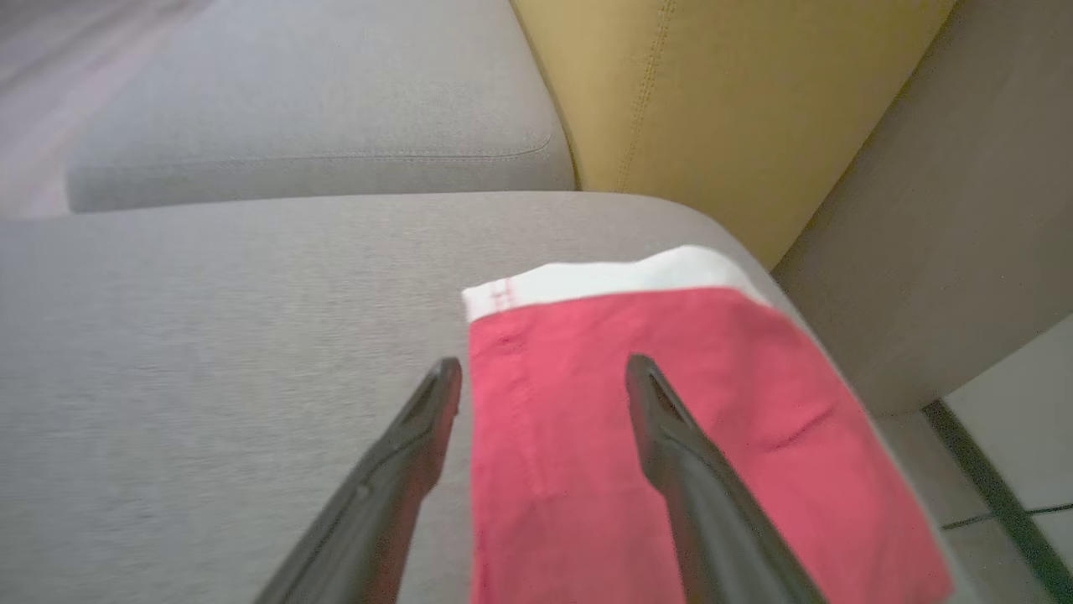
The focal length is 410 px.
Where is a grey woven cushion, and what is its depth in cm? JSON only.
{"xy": [311, 97], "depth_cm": 44.4}
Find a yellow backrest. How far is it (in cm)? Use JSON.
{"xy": [724, 95], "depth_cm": 38.4}
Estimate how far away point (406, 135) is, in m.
0.44
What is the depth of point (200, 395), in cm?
19.3
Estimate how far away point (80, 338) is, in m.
0.21
